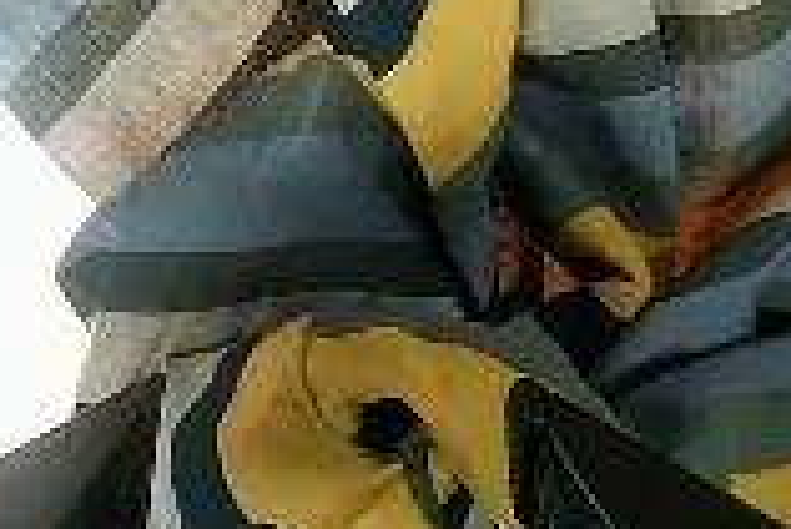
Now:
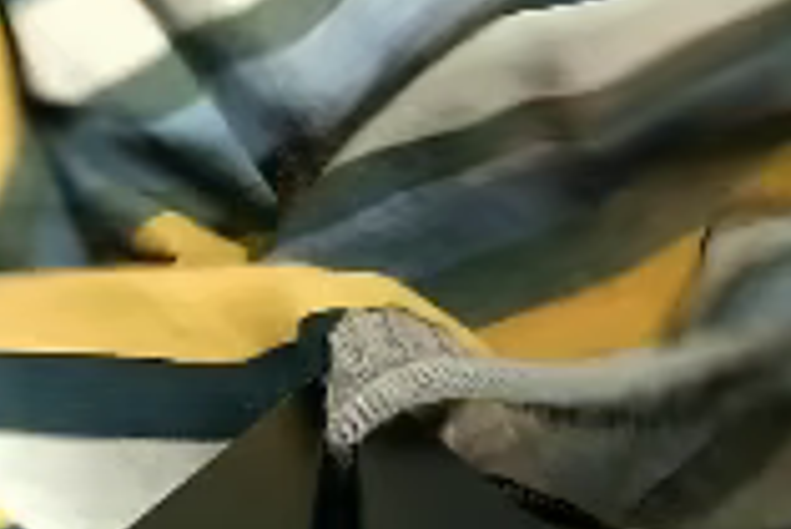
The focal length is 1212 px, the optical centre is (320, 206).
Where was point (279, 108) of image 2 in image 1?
[708, 115]
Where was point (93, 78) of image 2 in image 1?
[577, 41]
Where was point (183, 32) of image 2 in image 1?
[664, 20]
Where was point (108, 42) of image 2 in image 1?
[605, 11]
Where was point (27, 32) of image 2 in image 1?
out of view
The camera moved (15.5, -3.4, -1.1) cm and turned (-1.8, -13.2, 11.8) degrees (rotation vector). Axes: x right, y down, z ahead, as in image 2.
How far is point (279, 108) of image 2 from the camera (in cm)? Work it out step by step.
Same point in image 1: (708, 115)
Lens distortion: small
Corrected for the turn = (708, 115) rotated by (1.8, 13.2, -11.8) degrees = (1012, -52)
Shift in x = 1012 - 279 = 733 px
Pixels from centre = 1012 - 320 = 692 px
Depth = (focal length × move right - pixels from centre × move ahead) / shift = (1212 × 15.5 - 692 × (-1.1)) / 733 = (18786 - (-761.2)) / 733 = 19547.2 / 733 = 26.7 cm
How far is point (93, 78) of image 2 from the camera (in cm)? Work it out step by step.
Same point in image 1: (577, 41)
Lens distortion: small
Corrected for the turn = (577, 41) rotated by (1.8, 13.2, -11.8) degrees = (842, -96)
Shift in x = 842 - 93 = 749 px
Pixels from centre = 842 - 320 = 522 px
Depth = (focal length × move right - pixels from centre × move ahead) / shift = (1212 × 15.5 - 522 × (-1.1)) / 749 = (18786 - (-574.2)) / 749 = 19360.2 / 749 = 25.8 cm
